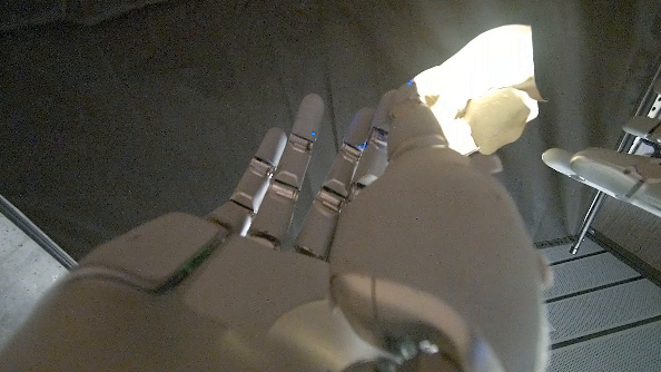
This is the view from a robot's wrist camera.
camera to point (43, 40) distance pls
roughly 41.6 cm
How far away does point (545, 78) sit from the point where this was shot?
roughly 59.4 cm
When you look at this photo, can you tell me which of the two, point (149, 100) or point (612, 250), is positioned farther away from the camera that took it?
point (612, 250)
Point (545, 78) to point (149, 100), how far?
roughly 86.5 cm
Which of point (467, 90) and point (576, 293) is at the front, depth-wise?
point (467, 90)
